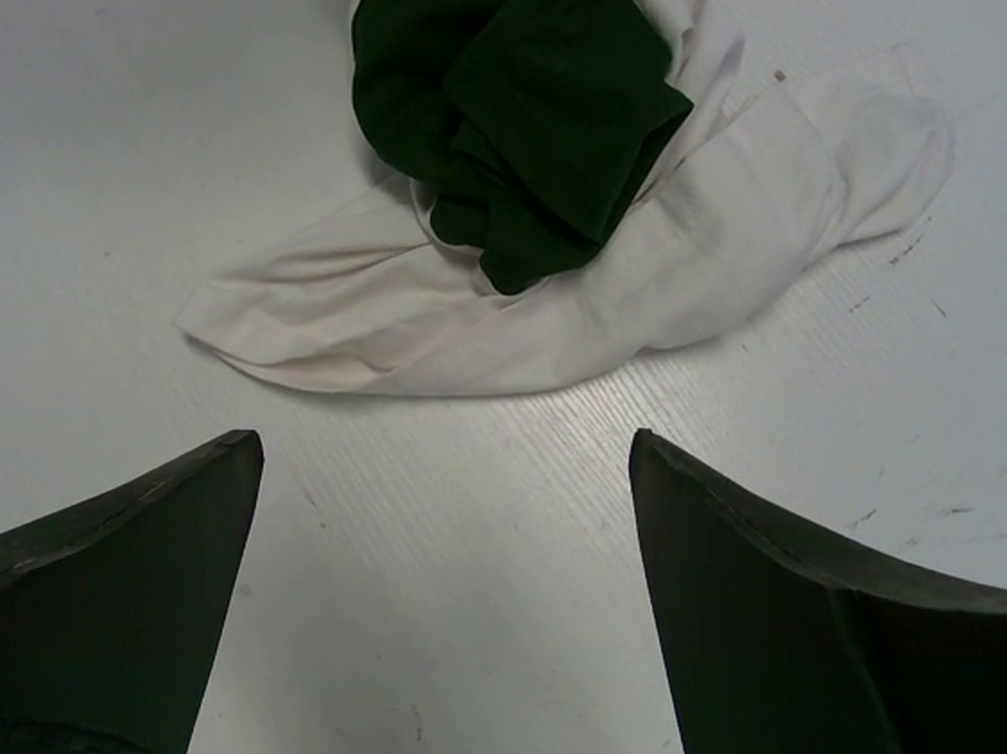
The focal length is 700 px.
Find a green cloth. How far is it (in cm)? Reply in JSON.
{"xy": [511, 88], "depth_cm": 29.1}
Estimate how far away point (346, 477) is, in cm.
34.3
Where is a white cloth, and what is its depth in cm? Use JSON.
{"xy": [359, 307], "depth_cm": 35.2}
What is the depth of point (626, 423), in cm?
34.1
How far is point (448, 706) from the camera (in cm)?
32.4
